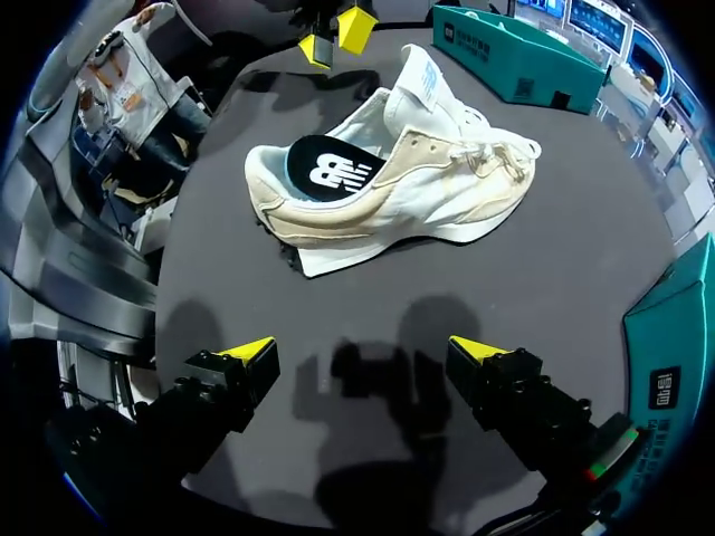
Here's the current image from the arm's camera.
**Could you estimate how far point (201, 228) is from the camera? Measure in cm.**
around 28.1 centimetres

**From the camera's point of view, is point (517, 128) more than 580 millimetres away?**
no

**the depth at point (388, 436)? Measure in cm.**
around 16.1 centimetres

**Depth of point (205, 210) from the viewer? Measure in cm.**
around 29.4 centimetres

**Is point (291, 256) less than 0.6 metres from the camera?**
yes

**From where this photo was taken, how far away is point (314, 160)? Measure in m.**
around 0.169 metres

